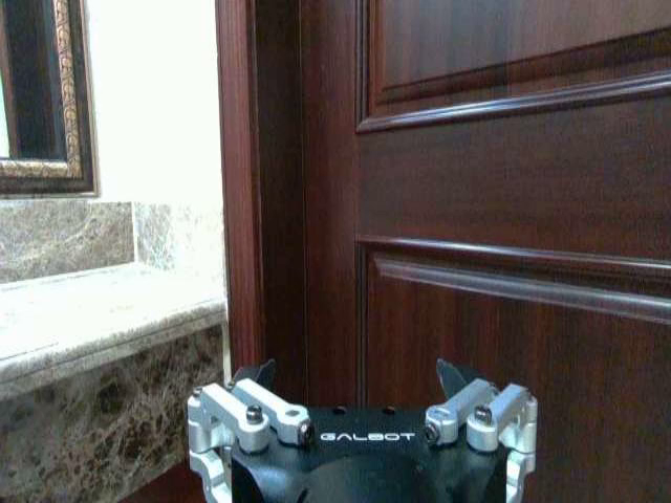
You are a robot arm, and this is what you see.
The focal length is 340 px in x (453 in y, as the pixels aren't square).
Query: Is the spot at (444, 97) out past 1000mm from the camera?
[1] Yes
[2] No
Result: 2
Query: Is the spot at (25, 263) out past 1000mm from the camera?
[1] No
[2] Yes
Result: 1
Query: Is the spot at (337, 418) out past 57mm from the camera?
[1] Yes
[2] No
Result: 1
Query: Is the spot at (612, 315) out past 500mm from the camera?
[1] Yes
[2] No
Result: 2
